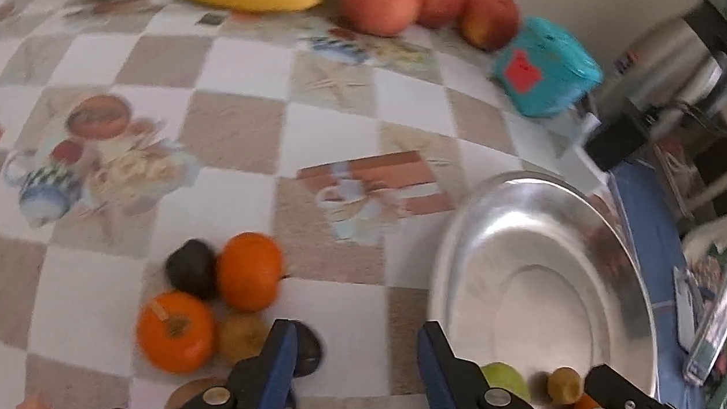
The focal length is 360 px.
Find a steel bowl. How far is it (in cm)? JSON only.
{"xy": [538, 286], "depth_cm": 23.3}
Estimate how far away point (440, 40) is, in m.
0.333
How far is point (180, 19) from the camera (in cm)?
23.6
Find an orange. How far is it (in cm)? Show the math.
Pixel: (252, 257)
Edge pixels: (250, 232), (250, 311)
Size in pixels = 311 − 232 = 79 px
True size ≈ 3.6 cm
Depth = focal length × true size ÷ size in pixels = 360 × 3.6 ÷ 79 = 16.4 cm
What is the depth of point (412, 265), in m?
0.208
